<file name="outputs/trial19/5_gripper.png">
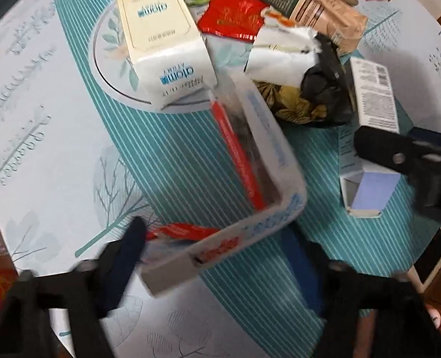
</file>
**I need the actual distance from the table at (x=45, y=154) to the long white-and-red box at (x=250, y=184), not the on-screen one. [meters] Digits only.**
0.190

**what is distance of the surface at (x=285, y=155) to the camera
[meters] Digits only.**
0.113

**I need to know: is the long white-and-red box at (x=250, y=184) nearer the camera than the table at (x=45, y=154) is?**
Yes.

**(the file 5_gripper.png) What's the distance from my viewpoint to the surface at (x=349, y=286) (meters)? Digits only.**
0.067

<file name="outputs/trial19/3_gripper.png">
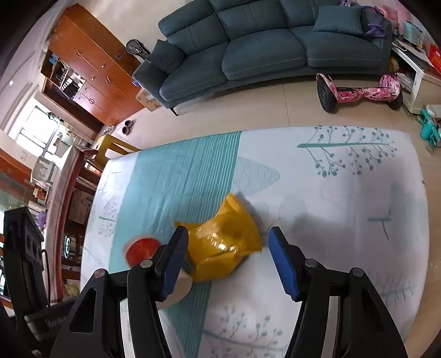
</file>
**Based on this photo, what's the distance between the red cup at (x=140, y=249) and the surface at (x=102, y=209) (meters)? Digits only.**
0.292

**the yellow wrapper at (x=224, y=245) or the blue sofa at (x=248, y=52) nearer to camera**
yellow wrapper

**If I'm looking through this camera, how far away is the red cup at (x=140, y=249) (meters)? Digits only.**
0.173

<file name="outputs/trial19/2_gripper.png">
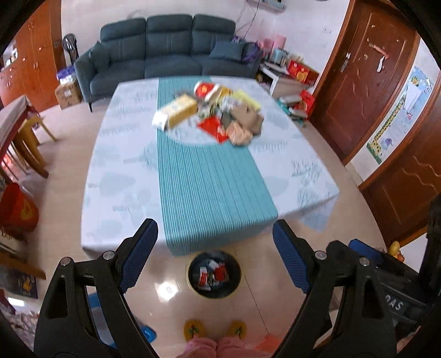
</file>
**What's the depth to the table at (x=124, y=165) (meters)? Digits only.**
0.359

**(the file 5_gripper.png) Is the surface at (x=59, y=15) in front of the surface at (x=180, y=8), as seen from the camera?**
No.

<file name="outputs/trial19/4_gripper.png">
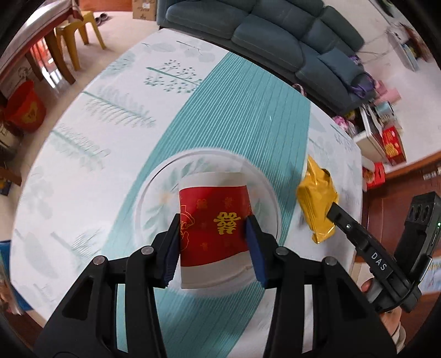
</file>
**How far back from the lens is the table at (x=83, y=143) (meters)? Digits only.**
0.162

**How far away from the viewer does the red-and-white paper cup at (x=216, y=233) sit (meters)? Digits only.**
0.107

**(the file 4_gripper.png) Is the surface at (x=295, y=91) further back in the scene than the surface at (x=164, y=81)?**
Yes.

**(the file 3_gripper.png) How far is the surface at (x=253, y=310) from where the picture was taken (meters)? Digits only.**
0.147

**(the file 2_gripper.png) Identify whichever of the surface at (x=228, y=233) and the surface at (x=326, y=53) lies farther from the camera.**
surface at (x=326, y=53)

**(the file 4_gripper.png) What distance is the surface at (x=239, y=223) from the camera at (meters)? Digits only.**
0.113

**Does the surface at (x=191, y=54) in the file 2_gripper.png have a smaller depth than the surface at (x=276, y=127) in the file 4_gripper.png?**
No.

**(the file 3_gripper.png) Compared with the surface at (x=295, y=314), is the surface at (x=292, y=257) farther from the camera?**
No.

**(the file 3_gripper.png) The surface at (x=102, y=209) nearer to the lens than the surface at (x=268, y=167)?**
No.

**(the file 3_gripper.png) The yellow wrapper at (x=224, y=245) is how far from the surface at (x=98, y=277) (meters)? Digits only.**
0.119

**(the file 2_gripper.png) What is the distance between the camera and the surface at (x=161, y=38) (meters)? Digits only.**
1.600

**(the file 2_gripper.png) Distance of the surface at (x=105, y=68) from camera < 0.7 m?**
No.

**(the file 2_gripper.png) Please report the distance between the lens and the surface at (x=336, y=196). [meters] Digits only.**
0.420

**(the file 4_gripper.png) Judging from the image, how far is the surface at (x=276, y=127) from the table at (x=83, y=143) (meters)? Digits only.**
0.276

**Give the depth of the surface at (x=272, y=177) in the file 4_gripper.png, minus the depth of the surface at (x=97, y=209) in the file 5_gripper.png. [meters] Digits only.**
0.055

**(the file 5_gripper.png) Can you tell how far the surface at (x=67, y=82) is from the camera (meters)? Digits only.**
0.179

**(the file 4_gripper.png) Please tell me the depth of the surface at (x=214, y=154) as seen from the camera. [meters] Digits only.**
0.204

